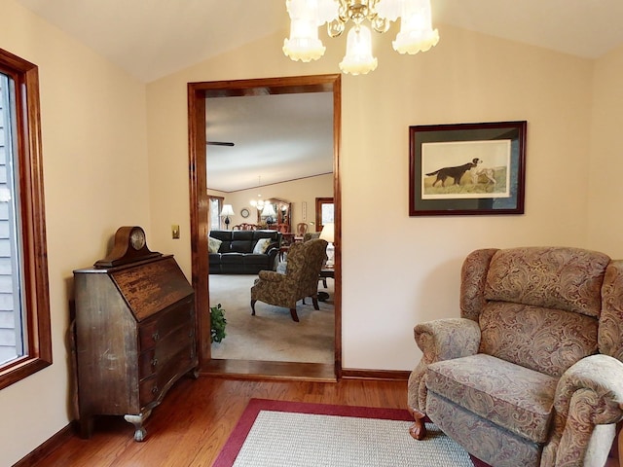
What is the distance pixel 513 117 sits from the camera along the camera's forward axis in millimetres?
2305

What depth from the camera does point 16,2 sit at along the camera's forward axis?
1.56 meters

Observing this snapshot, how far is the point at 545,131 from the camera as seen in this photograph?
89.9 inches

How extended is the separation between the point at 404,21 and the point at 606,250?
2007mm

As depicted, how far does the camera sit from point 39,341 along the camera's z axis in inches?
67.6

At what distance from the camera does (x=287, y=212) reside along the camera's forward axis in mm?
11547

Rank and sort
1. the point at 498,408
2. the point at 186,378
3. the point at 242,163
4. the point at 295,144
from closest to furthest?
the point at 498,408, the point at 186,378, the point at 295,144, the point at 242,163

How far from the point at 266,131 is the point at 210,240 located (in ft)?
11.8

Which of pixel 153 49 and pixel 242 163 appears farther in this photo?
pixel 242 163

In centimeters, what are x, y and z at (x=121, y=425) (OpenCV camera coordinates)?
(-113, 114, 198)

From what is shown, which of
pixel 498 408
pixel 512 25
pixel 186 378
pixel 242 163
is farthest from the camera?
pixel 242 163

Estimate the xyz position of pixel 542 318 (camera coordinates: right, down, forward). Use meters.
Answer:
(1.28, 0.47, 1.83)

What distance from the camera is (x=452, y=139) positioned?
2350 mm

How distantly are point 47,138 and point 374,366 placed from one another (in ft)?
8.25

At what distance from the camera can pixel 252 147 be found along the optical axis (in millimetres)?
6008

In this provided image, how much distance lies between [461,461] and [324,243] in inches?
107

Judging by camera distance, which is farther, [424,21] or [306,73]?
[306,73]

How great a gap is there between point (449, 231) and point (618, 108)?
4.02 ft

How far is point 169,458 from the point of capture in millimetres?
1710

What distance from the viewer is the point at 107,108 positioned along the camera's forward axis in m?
2.18

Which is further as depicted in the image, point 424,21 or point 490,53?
point 490,53

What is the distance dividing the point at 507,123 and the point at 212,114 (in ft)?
10.0

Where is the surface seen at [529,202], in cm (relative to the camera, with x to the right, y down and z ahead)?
(152, -21, 232)
